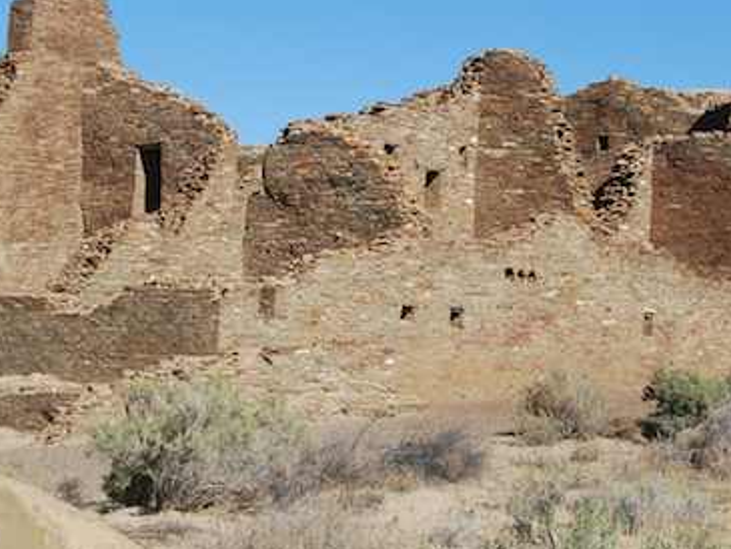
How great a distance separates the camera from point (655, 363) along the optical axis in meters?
20.9

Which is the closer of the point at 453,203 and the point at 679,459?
the point at 679,459

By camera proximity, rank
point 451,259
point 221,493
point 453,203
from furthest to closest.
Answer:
point 453,203 → point 451,259 → point 221,493

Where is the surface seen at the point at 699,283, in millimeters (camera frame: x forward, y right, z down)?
(21503, 4571, 125)

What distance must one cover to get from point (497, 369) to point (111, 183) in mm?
6354

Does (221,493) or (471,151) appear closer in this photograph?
(221,493)

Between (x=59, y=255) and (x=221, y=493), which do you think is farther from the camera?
(x=59, y=255)

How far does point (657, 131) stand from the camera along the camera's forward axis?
27.8 m

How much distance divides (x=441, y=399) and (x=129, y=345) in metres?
4.04

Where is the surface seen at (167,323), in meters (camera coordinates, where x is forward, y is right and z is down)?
(16.17, -2.12, 0.52)

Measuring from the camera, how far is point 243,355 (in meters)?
15.9

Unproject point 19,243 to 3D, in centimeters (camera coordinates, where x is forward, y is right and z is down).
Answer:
(2110, -487, -44)

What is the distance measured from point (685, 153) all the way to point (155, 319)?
10.5 meters

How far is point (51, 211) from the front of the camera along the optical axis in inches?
847

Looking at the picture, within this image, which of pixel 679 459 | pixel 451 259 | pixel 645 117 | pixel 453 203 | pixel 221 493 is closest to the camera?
pixel 221 493

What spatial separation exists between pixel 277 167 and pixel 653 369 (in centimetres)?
579

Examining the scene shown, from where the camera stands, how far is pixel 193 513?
33.7ft

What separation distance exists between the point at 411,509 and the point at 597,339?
979 centimetres

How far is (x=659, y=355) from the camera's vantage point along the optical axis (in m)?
21.0

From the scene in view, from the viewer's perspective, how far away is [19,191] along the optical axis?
21.1m

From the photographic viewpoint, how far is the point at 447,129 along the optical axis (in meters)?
22.0

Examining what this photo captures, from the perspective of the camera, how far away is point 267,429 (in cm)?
1182

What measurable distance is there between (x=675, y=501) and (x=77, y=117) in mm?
13751
